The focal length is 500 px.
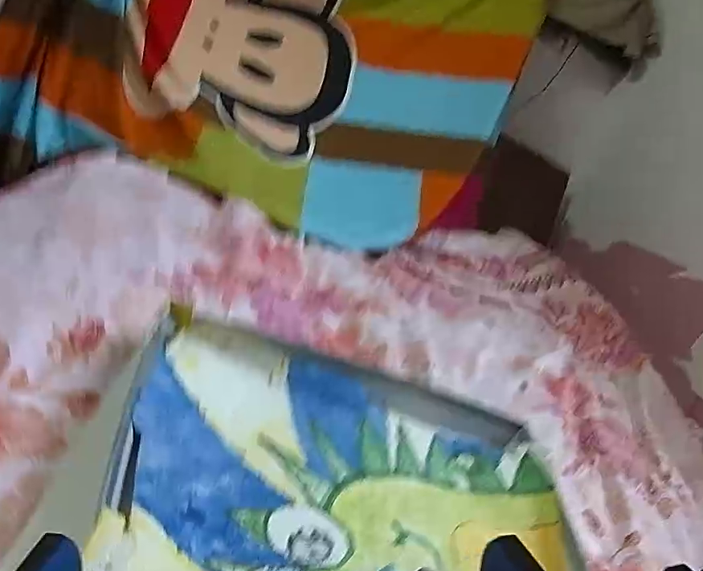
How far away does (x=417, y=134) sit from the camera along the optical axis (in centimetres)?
136.2

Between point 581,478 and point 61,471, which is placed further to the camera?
point 581,478

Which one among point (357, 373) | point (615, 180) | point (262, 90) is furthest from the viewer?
point (615, 180)

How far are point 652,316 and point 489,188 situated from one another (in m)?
0.682

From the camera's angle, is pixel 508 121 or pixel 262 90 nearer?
pixel 262 90

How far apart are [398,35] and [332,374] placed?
1.359 meters

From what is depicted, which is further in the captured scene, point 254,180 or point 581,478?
point 254,180

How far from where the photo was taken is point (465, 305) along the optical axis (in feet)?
3.483

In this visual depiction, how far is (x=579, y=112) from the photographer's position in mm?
1800

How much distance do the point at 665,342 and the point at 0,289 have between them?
1.508 meters

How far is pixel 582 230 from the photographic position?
5.866 ft

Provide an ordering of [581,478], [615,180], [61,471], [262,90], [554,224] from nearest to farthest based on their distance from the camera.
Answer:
[61,471] → [581,478] → [262,90] → [615,180] → [554,224]

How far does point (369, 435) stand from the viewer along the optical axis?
374 mm

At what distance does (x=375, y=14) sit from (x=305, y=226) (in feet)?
2.741

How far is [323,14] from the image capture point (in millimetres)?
1384

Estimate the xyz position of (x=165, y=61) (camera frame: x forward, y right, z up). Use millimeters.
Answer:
(1120, -442, 602)

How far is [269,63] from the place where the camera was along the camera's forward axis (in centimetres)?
131.4

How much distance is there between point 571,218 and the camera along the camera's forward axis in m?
1.868

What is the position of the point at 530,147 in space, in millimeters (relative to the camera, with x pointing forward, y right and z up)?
(1806, 701, 565)

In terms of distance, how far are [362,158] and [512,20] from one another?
796mm

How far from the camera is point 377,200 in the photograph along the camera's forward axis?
126.2 cm

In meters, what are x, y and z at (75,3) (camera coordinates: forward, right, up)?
(0.994, -0.653, 0.789)

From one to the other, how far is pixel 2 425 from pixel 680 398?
4.692 feet
